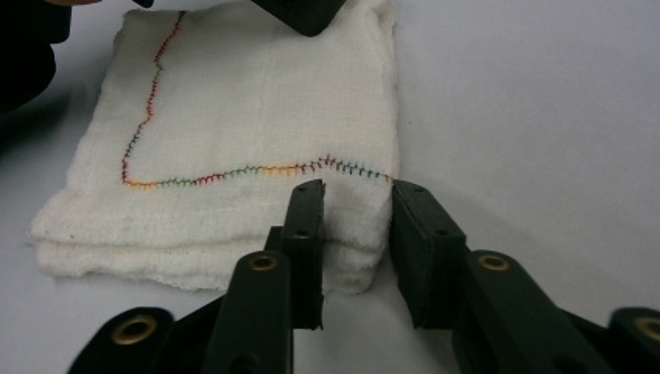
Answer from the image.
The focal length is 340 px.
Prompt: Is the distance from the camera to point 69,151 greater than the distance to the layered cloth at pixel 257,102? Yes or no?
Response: Yes

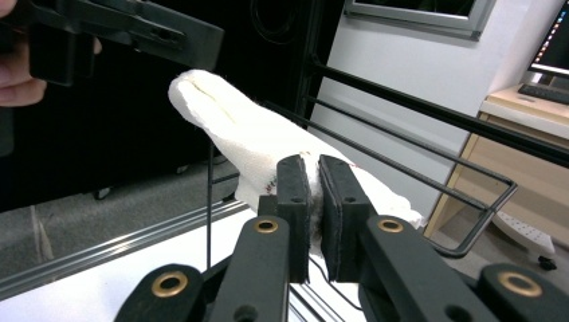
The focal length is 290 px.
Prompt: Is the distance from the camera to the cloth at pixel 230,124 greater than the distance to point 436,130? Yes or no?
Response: No

